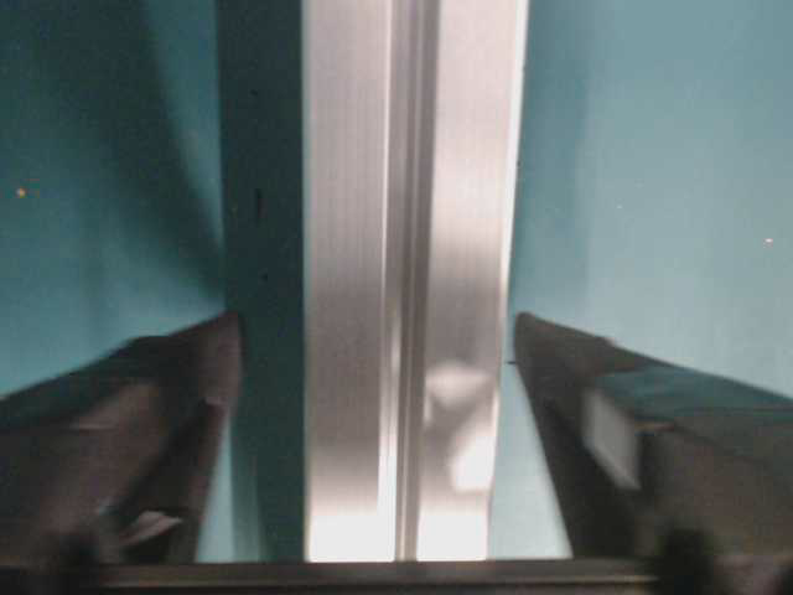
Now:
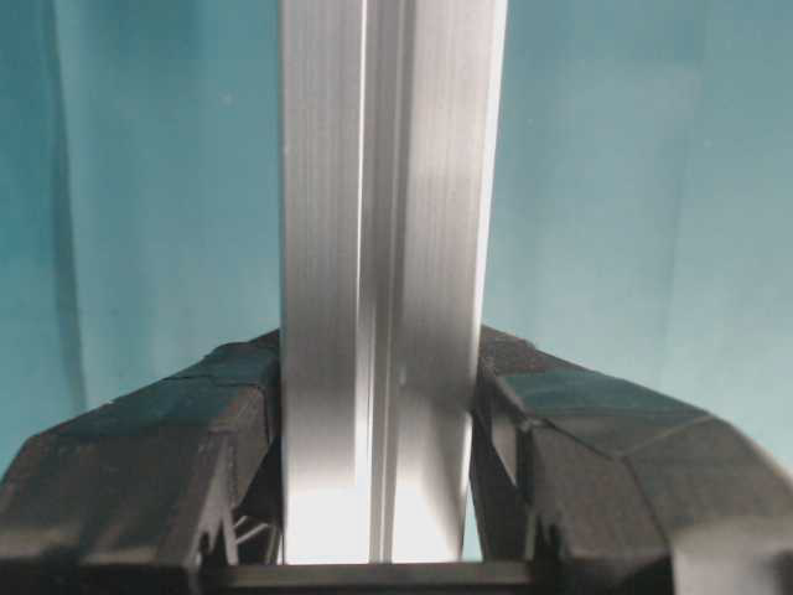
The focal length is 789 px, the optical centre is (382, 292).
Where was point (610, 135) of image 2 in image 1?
out of view
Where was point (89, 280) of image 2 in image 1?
out of view
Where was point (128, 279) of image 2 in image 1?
out of view
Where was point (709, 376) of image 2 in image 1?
out of view
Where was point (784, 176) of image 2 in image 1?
out of view
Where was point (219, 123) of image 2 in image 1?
out of view
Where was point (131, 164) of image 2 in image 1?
out of view
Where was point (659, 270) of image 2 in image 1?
out of view
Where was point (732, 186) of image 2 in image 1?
out of view
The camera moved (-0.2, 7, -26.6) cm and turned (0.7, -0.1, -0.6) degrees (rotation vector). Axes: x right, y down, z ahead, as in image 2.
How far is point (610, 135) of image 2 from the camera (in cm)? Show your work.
Same point in image 1: out of view, so can't triangulate
Depth ≈ 43.6 cm
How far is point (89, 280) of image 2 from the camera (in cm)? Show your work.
Same point in image 1: out of view, so can't triangulate
Depth ≈ 45.0 cm
